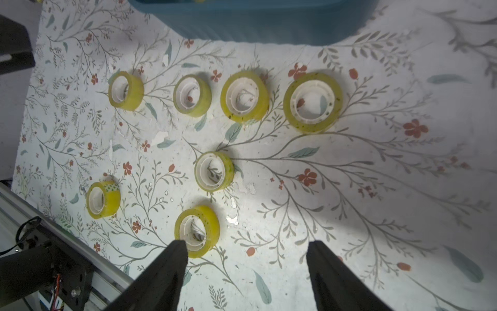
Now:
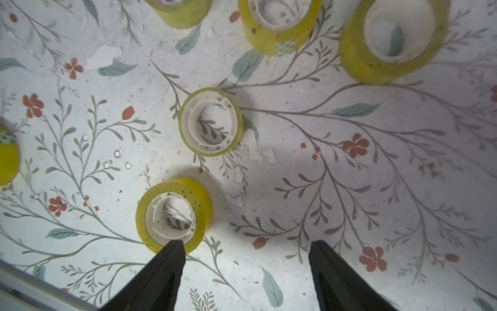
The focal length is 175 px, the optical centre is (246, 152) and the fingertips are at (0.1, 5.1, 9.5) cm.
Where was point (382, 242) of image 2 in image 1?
[340, 251]
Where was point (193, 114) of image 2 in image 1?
[202, 166]
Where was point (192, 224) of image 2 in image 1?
[205, 236]
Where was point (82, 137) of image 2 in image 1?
[149, 184]
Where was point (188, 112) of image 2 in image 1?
[199, 165]
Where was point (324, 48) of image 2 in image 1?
[277, 116]
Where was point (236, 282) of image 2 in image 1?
[238, 282]
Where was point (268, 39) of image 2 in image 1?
[238, 120]
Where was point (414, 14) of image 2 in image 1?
[324, 90]
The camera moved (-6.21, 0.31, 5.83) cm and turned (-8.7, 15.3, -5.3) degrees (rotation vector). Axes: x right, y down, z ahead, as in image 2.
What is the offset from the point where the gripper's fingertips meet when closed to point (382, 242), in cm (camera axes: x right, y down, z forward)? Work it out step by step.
In image 1: (340, 251)
Lens distortion: small
Without the rotation = (340, 251) rotated by (8.7, -15.3, 5.3) degrees = (275, 217)
Disparity in x = 275 - 382 = -107 px
Pixels from centre = 275 - 246 = 29 px
Depth = (focal length × move right - pixels from centre × move ahead) / disparity = (175 × (-6.21) - 29 × 5.83) / (-107) = (-1086.75 - 169.07) / (-107) = -1255.82 / (-107) = 11.7 cm
Right of the camera ≈ 9.1 cm
Down from the camera ≈ 5.7 cm
From the fingertips = (right, down, depth) - fingertips = (9.1, 5.7, 11.7) - (0.1, 5.1, 9.5) = (9.0, 0.6, 2.2) cm
Would closing now pinch that exact spot? no
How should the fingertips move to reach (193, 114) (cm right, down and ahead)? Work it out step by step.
In image 1: (202, 166)
Lens distortion: small
Without the rotation = (202, 166) rotated by (8.7, -15.3, 5.3) degrees = (147, 132)
Disparity in x = 147 - 193 = -46 px
Pixels from centre = 147 - 246 = -99 px
Depth = (focal length × move right - pixels from centre × move ahead) / disparity = (175 × (-6.21) - (-99) × 5.83) / (-46) = (-1086.75 - (-577.17)) / (-46) = -509.58 / (-46) = 11.1 cm
Right of the camera = (x - centre x) × depth / focal length = (193 - 246) × 11.1 / 175 = -3.4 cm
Down from the camera = (y - centre y) × depth / focal length = (114 - 152) × 11.1 / 175 = -2.4 cm
From the fingertips = (right, down, depth) - fingertips = (-3.4, -2.4, 11.1) - (0.1, 5.1, 9.5) = (-3.5, -7.5, 1.6) cm
Would closing now pinch that exact spot? no
